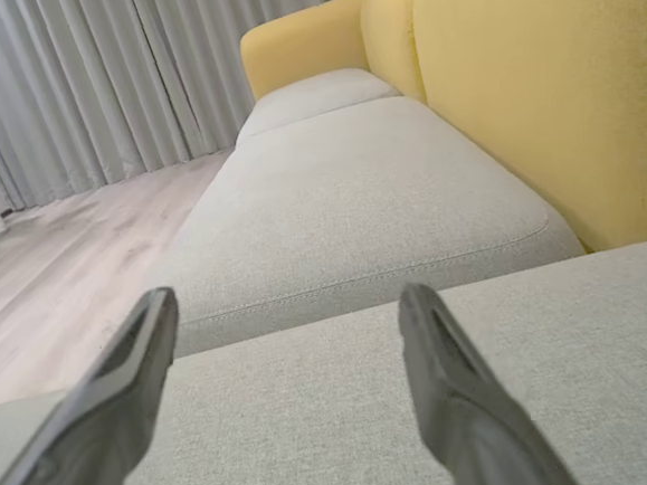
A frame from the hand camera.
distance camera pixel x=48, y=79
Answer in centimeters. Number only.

346.2

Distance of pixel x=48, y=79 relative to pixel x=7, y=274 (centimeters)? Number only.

170.6

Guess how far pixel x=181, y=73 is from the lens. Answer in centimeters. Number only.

348.7

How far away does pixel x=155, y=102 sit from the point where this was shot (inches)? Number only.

139.4

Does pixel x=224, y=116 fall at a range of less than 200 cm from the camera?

no

